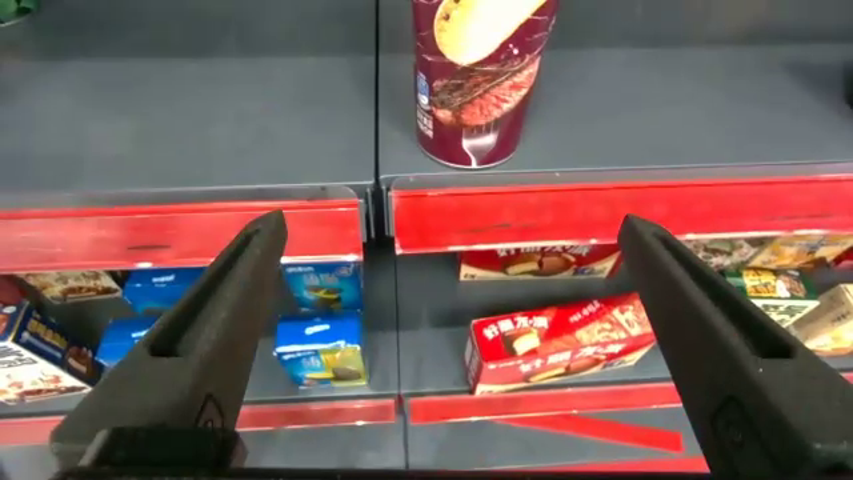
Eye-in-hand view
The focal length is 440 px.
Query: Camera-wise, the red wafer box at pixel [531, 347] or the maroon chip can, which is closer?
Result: The maroon chip can, by the look of it.
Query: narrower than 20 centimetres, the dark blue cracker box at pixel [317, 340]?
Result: yes
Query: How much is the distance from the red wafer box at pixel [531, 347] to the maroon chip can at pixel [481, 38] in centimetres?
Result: Approximately 37.6 centimetres.
